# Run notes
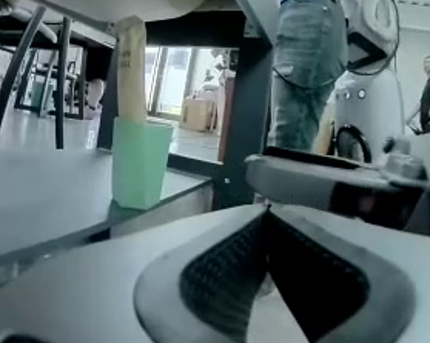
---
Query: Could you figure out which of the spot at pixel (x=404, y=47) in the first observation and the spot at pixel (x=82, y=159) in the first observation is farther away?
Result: It's the spot at pixel (x=404, y=47) in the first observation.
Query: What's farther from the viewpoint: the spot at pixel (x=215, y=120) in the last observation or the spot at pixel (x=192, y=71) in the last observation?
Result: The spot at pixel (x=192, y=71) in the last observation is further away.
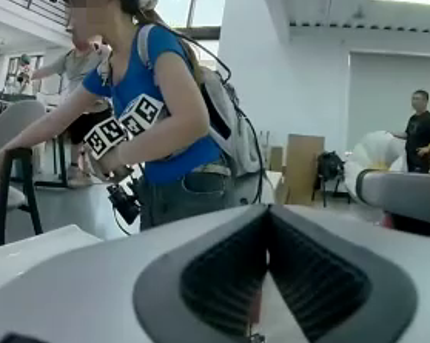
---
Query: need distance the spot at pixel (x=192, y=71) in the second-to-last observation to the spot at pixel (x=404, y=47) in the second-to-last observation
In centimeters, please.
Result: About 411.1 cm.
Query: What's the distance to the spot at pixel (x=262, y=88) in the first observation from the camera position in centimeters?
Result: That's 37.3 cm.
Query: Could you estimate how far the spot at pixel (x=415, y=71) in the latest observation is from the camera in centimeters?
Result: 274.4 cm.
